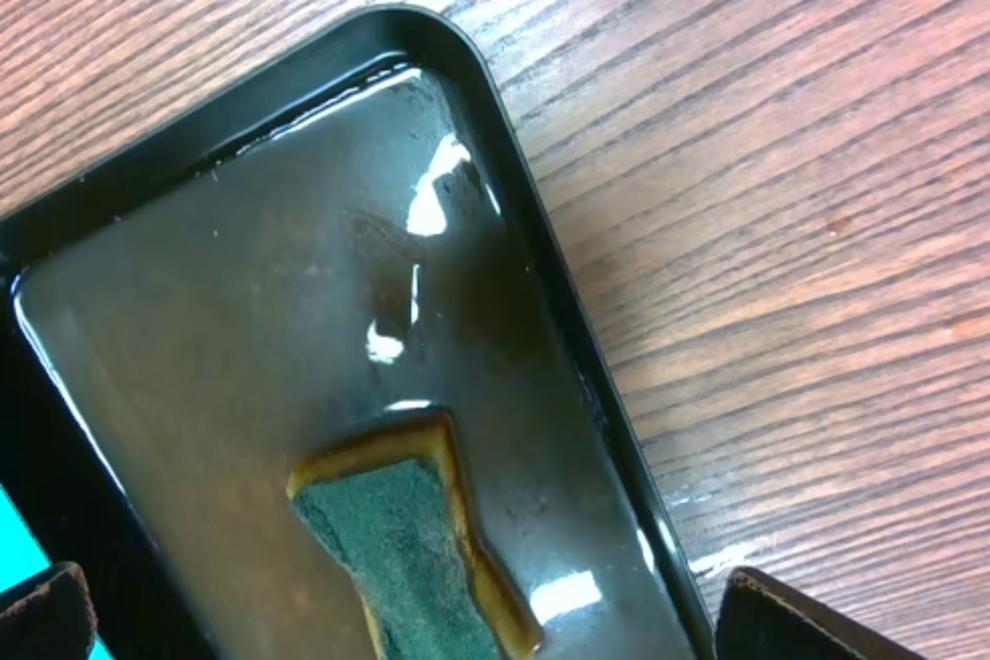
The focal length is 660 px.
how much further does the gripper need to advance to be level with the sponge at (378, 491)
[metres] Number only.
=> 0.094
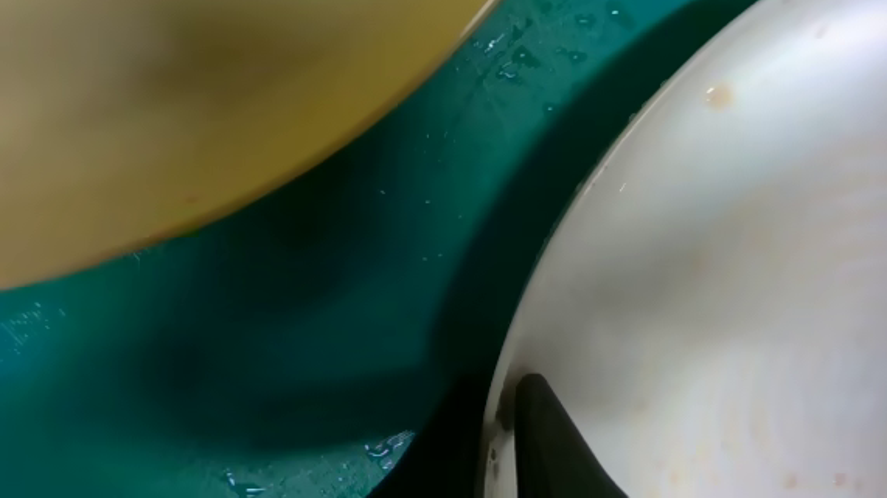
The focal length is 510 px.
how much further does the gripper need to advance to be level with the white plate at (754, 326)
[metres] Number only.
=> 0.014
